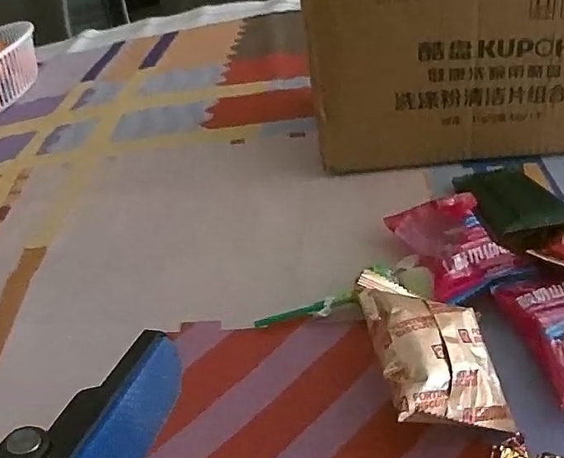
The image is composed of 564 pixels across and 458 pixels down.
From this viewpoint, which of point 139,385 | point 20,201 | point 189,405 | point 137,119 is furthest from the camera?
point 137,119

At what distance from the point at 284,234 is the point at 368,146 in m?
0.08

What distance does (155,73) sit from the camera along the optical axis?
577 mm

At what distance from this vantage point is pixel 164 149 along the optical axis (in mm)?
433

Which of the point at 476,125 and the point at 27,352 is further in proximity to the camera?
the point at 476,125

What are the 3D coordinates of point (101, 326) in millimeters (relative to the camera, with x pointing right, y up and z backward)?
(-110, -58, -291)

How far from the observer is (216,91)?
0.50m

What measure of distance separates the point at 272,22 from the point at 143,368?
0.63 m

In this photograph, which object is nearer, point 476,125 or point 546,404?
point 546,404

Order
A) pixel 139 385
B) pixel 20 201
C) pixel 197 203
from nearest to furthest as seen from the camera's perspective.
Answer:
pixel 139 385 < pixel 197 203 < pixel 20 201

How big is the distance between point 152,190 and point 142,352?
11.72 inches

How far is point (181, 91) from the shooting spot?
52.1 centimetres

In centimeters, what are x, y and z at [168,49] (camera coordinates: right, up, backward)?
(-15.6, 23.1, -63.7)

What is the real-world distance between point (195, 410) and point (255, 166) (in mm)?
202

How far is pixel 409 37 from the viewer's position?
0.28 m

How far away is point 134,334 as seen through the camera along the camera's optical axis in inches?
11.09

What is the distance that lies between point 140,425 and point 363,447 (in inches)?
5.55

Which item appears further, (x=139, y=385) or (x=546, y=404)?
(x=546, y=404)

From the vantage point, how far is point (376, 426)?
8.43 inches

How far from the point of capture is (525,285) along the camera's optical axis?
0.771 ft

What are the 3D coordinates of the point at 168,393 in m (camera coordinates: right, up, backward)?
(-0.026, -0.037, -0.110)

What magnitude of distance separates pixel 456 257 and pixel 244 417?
0.13 m

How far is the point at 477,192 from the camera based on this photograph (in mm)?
295
